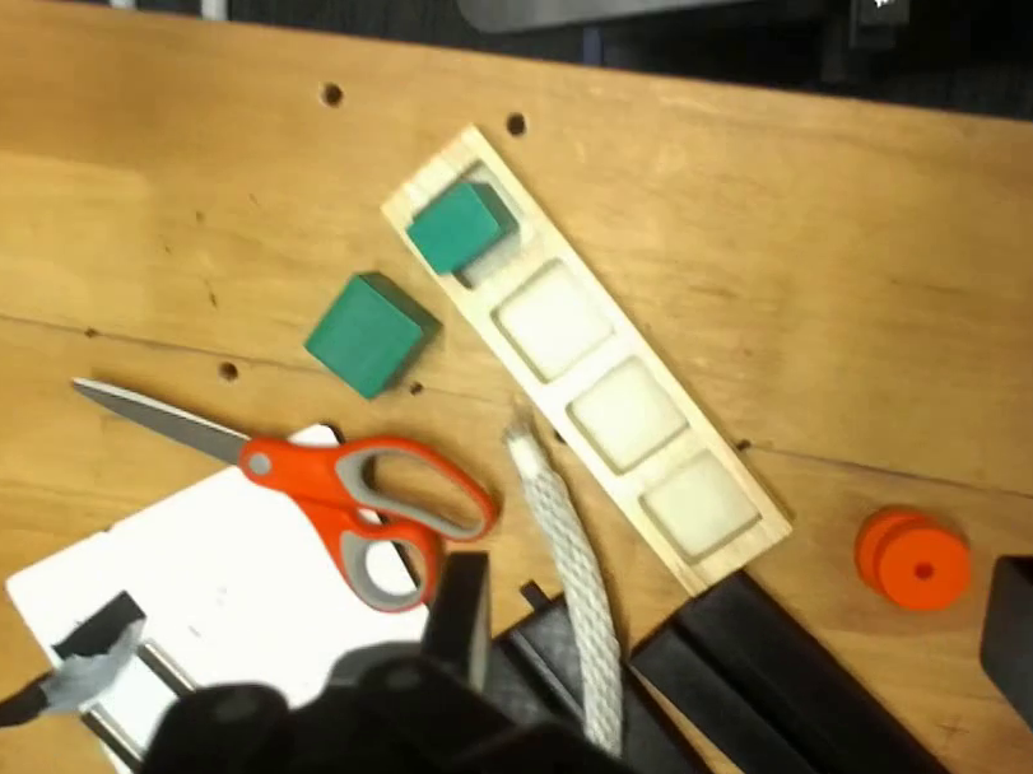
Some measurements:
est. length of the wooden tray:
21.7 cm
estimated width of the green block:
3.9 cm
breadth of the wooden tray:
5.5 cm
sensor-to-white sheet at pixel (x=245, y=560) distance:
45.6 cm
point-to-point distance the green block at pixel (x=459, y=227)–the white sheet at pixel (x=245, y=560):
20.0 cm
